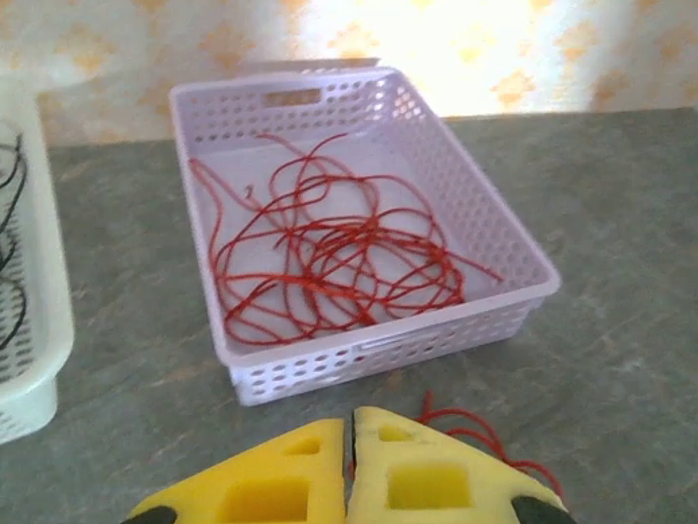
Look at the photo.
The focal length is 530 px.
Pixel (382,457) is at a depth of 74 mm.
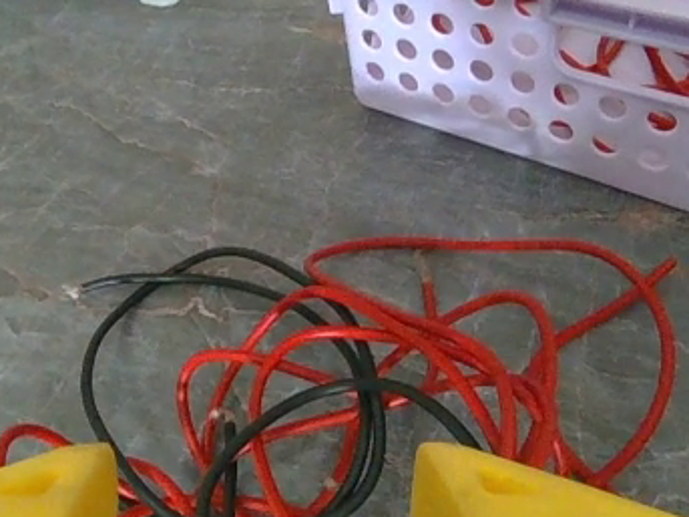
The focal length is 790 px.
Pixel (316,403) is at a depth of 233 mm.
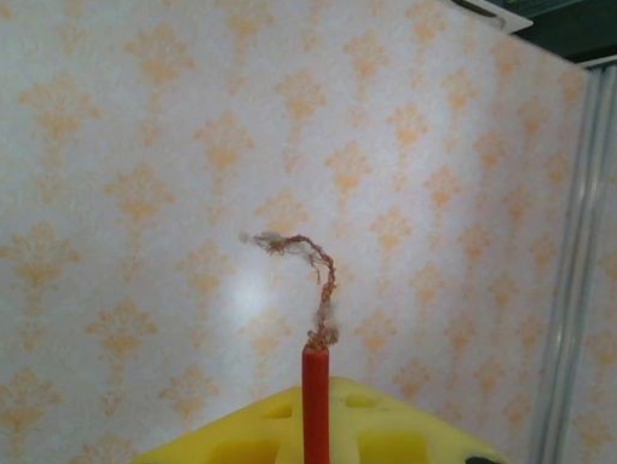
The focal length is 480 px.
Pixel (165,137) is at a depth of 432 mm.
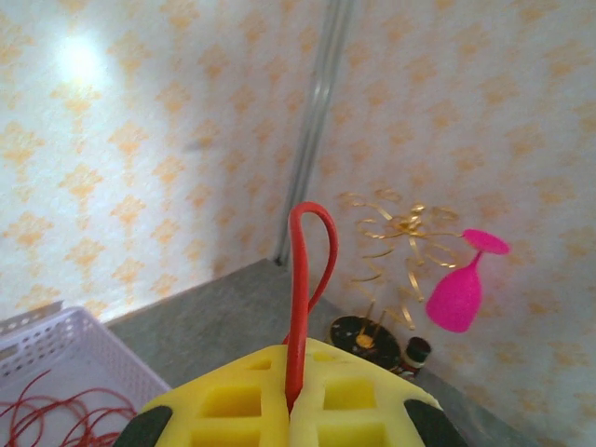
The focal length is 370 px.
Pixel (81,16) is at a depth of 438 mm.
